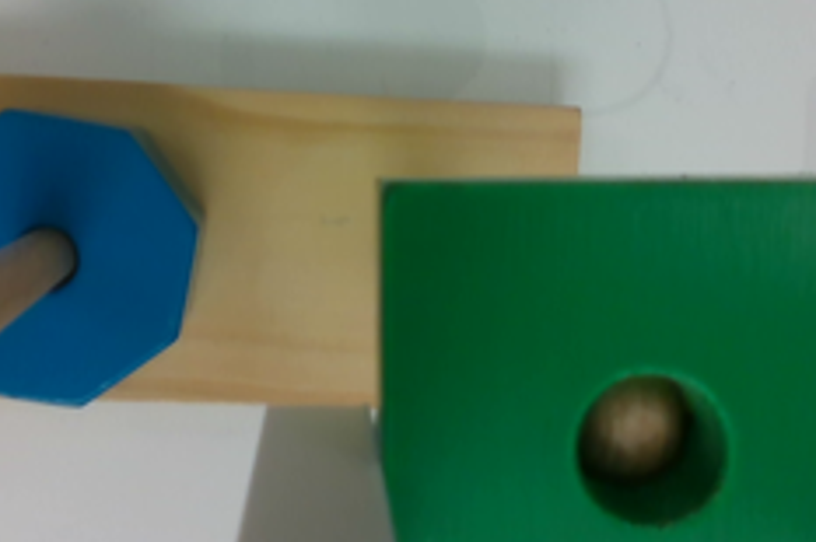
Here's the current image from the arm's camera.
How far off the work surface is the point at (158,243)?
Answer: 48 millimeters
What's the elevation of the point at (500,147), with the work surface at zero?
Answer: 18 millimeters
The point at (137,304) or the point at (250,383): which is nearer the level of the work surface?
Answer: the point at (250,383)
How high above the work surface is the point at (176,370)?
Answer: 18 millimeters
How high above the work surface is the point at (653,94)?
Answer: 0 millimeters
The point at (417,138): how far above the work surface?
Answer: 19 millimeters
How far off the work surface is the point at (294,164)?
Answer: 19 millimeters
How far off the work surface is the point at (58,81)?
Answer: 16 millimeters
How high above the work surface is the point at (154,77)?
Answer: 0 millimeters
